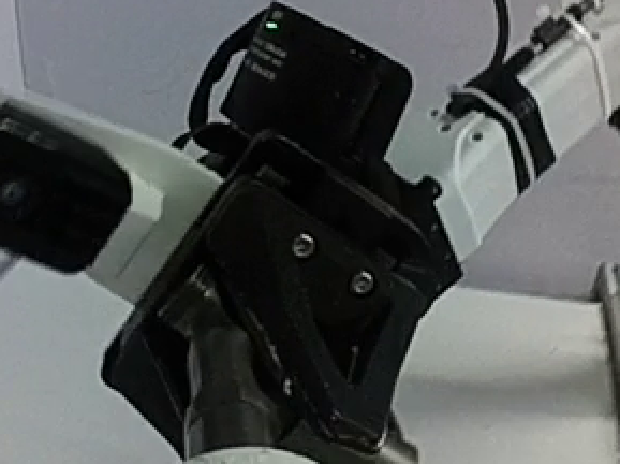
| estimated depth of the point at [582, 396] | 688 mm |
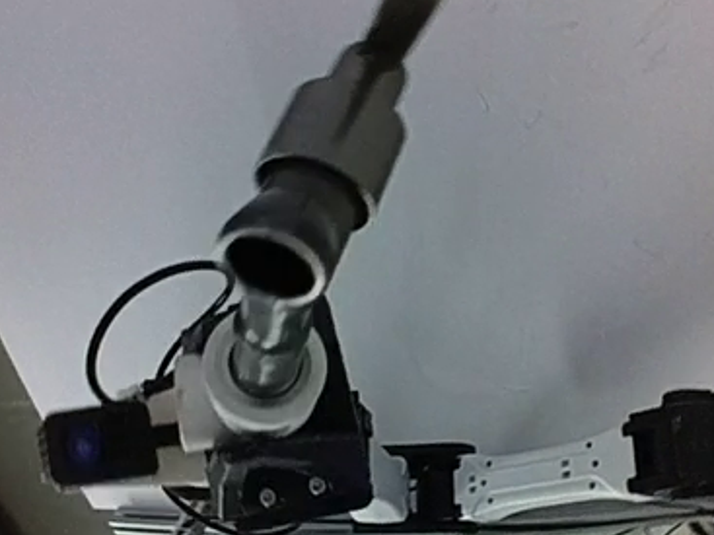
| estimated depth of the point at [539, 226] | 631 mm |
